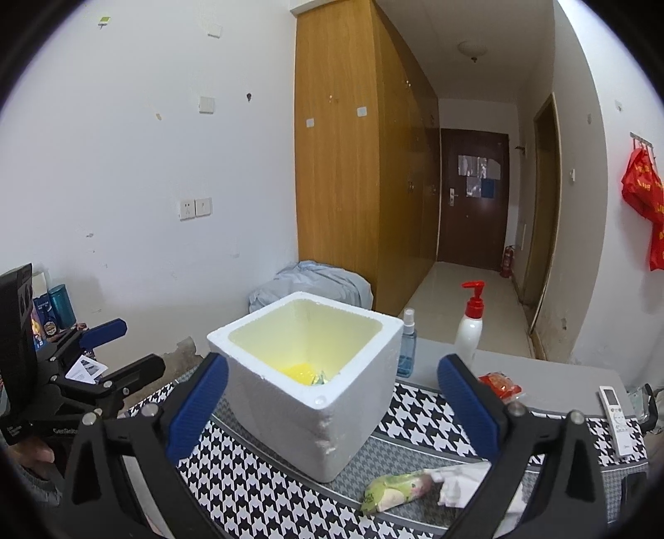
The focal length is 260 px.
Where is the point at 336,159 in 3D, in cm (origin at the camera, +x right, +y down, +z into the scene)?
(2.2, -73.6, 140.1)

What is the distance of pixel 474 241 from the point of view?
3288mm

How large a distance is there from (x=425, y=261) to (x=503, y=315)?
45.67 inches

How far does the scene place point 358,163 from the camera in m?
1.339

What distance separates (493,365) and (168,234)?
1237 millimetres

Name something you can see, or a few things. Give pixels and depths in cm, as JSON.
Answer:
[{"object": "light foam box", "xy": [308, 372], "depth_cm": 37.8}, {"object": "green soft packet", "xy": [394, 491], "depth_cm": 19.9}]

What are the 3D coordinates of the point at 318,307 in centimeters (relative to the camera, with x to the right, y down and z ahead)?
(-2.1, 3.7, 36.9)

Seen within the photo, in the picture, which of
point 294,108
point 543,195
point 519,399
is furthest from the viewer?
point 543,195

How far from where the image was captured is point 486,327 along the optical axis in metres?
1.896

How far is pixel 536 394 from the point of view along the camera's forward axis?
0.322 m

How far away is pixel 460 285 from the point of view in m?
2.766

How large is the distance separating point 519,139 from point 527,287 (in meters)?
2.104

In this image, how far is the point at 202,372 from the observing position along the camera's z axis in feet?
0.288

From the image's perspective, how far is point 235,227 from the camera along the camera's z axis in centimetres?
127.1

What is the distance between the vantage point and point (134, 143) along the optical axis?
0.679 metres

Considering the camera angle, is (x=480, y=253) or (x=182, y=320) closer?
(x=182, y=320)

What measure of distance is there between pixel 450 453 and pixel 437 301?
233.5 cm

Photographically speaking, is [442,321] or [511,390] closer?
[511,390]
